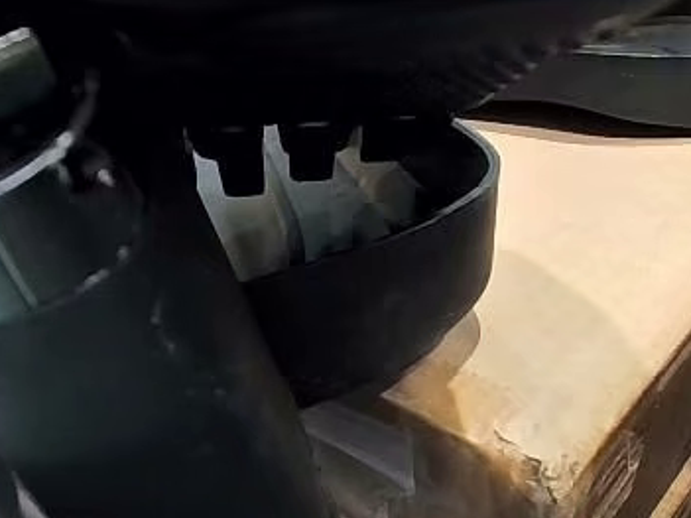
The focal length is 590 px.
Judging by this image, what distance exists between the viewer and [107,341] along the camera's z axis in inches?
2.14

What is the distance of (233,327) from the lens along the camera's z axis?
0.212 ft

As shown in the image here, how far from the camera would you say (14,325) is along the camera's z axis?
51 mm

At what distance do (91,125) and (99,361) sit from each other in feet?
0.07

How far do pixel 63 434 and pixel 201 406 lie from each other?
0.048 feet

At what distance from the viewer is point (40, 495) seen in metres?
0.06

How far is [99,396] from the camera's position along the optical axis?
0.184ft

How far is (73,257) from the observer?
51mm

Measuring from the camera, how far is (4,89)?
0.05 m

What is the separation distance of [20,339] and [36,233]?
11mm

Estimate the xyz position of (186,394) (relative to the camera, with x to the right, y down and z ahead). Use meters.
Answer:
(-0.017, 0.014, 0.060)

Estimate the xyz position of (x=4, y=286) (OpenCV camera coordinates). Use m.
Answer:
(-0.030, 0.002, 0.049)

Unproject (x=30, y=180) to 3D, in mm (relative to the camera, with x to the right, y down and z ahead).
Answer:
(-26, -7, 47)

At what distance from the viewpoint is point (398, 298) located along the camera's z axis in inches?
3.53

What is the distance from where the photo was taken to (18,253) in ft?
0.16
